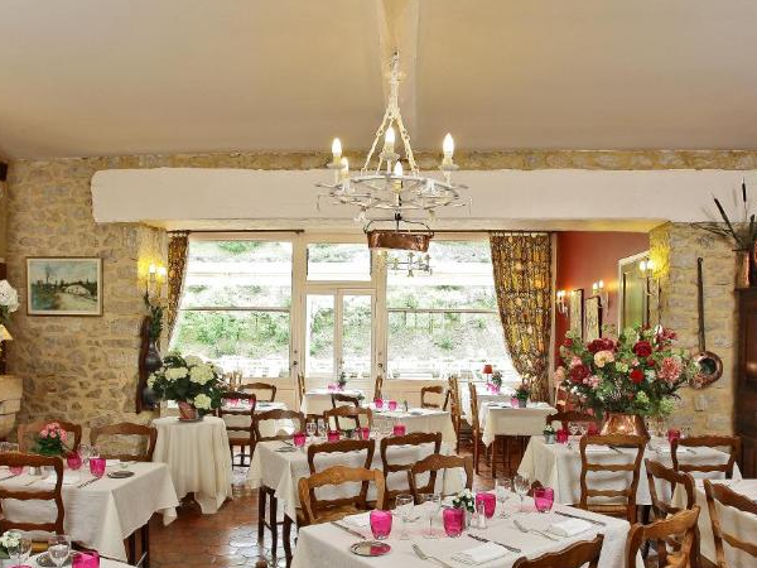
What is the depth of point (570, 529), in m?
2.895
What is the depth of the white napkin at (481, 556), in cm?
252.8
